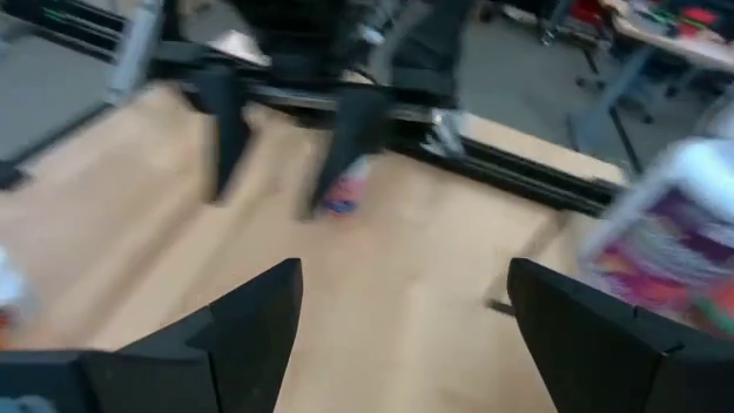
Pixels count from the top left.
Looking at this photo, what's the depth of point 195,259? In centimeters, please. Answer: 36.1 centimeters
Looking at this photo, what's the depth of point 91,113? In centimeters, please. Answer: 46.7 centimeters
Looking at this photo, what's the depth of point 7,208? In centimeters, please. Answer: 35.5 centimeters
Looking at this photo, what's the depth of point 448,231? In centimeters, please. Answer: 46.4 centimeters
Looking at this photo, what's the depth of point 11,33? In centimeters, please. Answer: 190.3 centimeters
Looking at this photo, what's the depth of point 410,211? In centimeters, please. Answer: 47.3 centimeters
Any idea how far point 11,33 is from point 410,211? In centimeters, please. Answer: 249.5 centimeters
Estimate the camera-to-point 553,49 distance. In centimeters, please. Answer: 350.2 centimeters
